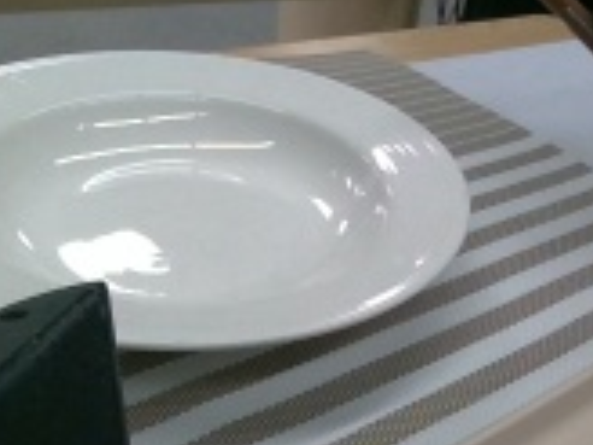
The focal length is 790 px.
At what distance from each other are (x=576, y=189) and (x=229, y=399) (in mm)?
230

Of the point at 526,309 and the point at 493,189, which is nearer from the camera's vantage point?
the point at 526,309

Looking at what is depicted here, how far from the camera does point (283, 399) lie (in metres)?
0.249

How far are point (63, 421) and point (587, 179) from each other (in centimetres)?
37.0

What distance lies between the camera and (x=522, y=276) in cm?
32.0

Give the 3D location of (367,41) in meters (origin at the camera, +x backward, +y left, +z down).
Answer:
(-0.617, -0.056, -0.138)

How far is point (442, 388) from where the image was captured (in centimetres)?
25.8

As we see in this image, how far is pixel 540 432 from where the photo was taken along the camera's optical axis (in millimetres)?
235

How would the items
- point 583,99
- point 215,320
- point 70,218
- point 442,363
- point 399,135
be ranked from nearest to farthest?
point 215,320, point 442,363, point 70,218, point 399,135, point 583,99

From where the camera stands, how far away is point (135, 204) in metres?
0.331

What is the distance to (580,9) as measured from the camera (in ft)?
1.071

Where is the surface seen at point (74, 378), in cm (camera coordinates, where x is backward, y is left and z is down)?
(-8.5, 2.3, 1.6)

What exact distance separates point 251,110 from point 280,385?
15.9 centimetres

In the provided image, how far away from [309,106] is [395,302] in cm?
15.4

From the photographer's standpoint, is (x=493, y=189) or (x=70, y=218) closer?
(x=70, y=218)

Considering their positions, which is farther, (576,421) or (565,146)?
(565,146)

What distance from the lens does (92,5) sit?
5.208ft

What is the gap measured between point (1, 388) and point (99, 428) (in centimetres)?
1.9

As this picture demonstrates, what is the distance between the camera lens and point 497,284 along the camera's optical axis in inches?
12.32

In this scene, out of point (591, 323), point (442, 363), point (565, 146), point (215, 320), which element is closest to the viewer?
point (215, 320)

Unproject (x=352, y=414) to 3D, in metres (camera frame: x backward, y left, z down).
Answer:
(-0.245, -0.018, 0.061)

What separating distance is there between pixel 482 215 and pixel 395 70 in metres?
0.179

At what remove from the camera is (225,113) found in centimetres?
37.5
